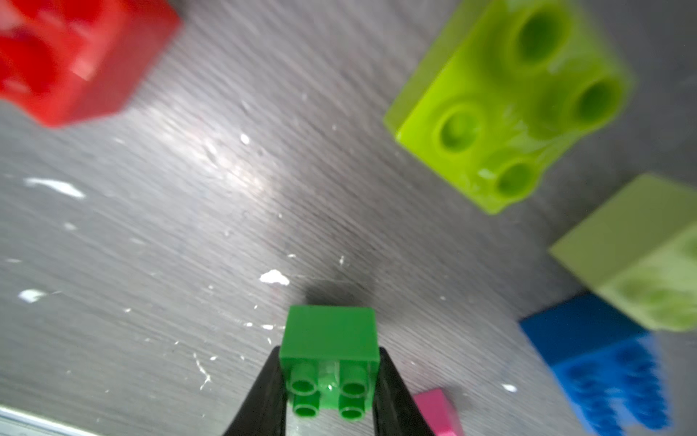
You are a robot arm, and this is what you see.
For this image, determine the depth of the point at (179, 376). 13.2cm.
Tell me the distance from the camera to the point at (510, 305). 10.1cm.
The point at (201, 143) from the point at (366, 102), distance? 4.9cm.
Which has the lower depth value, the point at (382, 237) or the point at (366, 102)? The point at (366, 102).
Please tell me the depth of the point at (211, 376) as seen from the camera. 13.2cm.
The point at (583, 210) — depth? 8.0cm.
Is the separation between the point at (201, 143) and the camera under 3.5cm? Return a boolean. False
